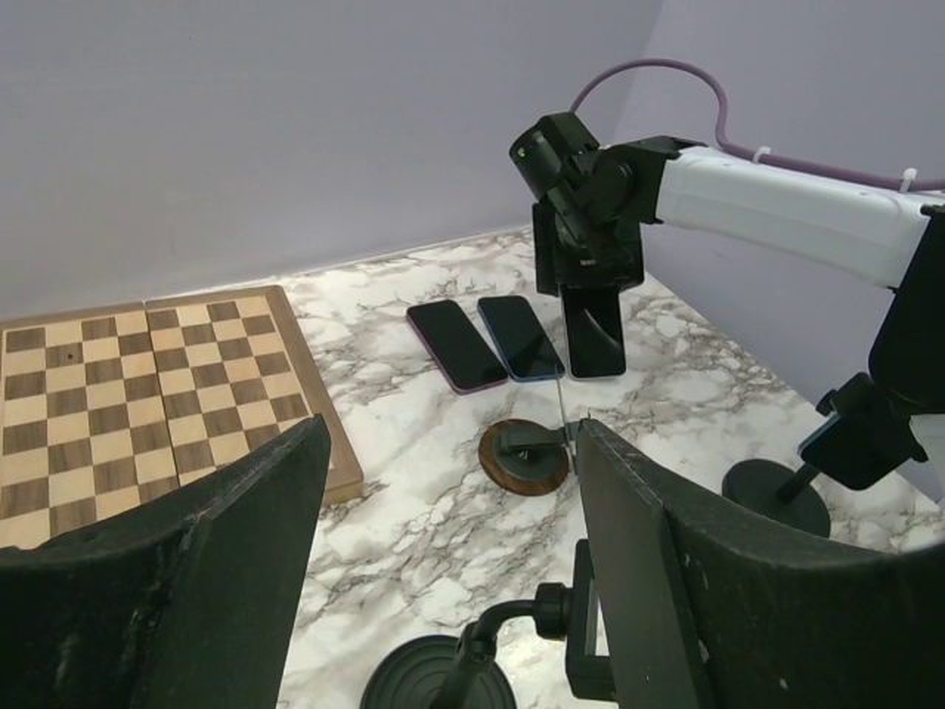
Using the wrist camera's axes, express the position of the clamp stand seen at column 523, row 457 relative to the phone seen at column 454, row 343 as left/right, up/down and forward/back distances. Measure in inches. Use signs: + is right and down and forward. 2.9, 4.6, -4.3
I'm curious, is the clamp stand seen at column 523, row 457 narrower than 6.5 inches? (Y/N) Y
